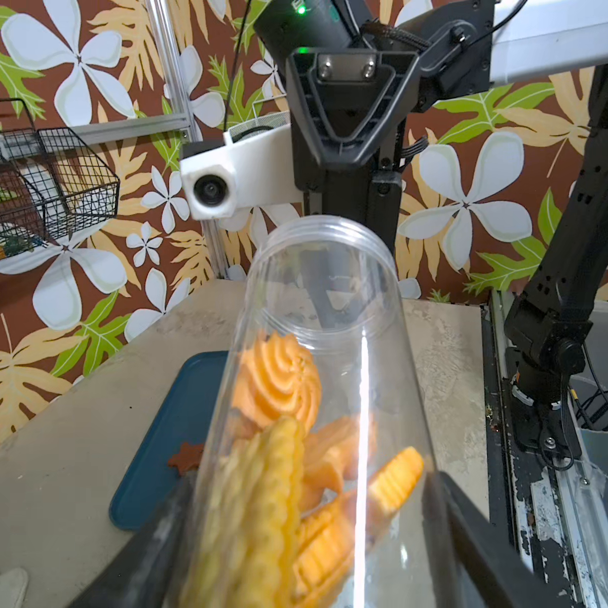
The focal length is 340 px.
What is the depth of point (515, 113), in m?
0.598
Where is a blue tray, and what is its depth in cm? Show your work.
Pixel: (181, 423)
Edge pixels: (126, 529), (221, 351)
Size in the image = sqrt((221 - 126)^2 + (529 - 351)^2) = 202 px
Real size: about 30.2 cm
Depth = focal length * real size / size in the image = 340 * 30.2 / 202 = 50.8 cm
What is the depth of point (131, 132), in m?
0.699
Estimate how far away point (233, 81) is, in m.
0.762
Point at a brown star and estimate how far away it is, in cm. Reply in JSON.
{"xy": [188, 457], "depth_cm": 45.5}
